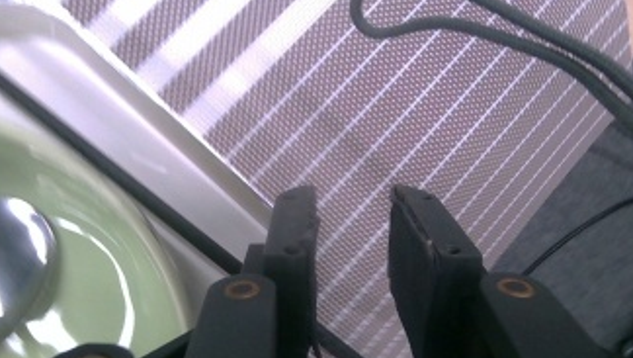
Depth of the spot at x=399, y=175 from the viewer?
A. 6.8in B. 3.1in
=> A. 6.8in
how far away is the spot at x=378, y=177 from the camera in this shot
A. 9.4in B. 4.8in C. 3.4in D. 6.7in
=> D. 6.7in
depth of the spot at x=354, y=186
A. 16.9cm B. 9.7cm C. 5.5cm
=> A. 16.9cm
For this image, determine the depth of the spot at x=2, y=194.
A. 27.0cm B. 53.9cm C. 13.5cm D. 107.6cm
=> C. 13.5cm
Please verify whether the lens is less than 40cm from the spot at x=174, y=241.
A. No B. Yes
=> B. Yes
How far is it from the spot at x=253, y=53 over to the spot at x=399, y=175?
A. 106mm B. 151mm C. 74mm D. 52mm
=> C. 74mm
